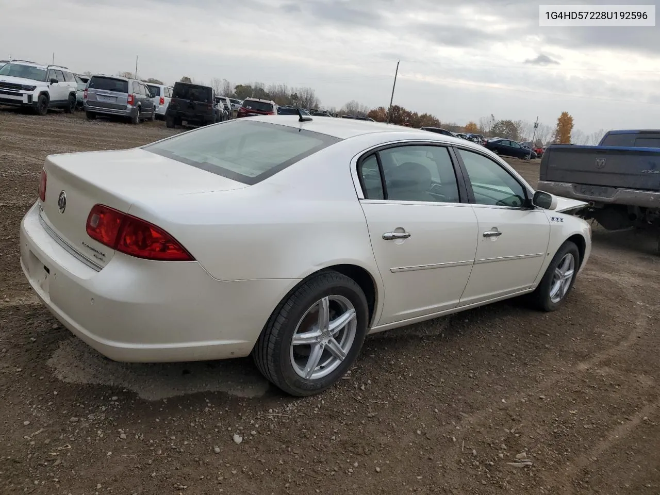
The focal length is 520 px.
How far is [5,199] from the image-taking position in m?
5.86

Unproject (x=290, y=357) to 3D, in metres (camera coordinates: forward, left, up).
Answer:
(2.80, 0.21, -0.58)

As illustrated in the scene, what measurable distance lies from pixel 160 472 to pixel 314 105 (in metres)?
78.1

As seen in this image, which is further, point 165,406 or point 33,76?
point 33,76

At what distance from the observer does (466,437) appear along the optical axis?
2.86m

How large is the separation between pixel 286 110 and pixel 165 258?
2864cm

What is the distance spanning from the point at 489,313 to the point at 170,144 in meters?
3.08

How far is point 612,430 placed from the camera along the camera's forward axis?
3.12 m

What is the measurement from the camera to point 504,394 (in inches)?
132

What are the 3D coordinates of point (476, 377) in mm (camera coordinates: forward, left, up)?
(3531, -984, -873)

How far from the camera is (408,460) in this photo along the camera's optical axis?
103 inches

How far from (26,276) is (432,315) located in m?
2.56

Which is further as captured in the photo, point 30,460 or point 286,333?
point 286,333

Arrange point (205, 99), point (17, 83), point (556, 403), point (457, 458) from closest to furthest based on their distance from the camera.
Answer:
1. point (457, 458)
2. point (556, 403)
3. point (17, 83)
4. point (205, 99)

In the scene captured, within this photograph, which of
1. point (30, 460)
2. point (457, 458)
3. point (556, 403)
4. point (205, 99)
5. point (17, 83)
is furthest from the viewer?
point (205, 99)

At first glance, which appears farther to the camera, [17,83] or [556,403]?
[17,83]

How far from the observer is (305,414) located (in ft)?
9.37

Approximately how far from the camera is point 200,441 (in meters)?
2.52

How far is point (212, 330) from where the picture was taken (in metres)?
2.50

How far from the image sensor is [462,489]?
2.47m

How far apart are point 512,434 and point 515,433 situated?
2cm

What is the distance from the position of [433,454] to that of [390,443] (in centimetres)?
22

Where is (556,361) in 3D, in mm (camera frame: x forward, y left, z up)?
(3934, -1699, -856)
